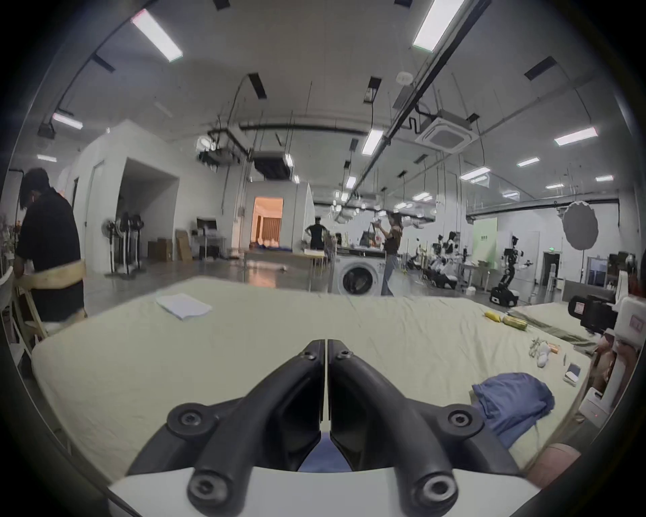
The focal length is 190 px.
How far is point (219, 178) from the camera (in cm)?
584.8
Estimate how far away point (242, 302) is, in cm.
80.5
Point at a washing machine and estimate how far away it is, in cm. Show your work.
Location: (357, 275)
Opposite edges: (333, 269), (383, 273)
Apparent span = √((383 − 333)² + (273 − 269)²) = 50 px
Real span ≈ 59.3 cm
Distance from the camera = focal length × real span / apparent span = 190 × 59.3 / 50 = 225.3 cm
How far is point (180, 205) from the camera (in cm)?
422.8
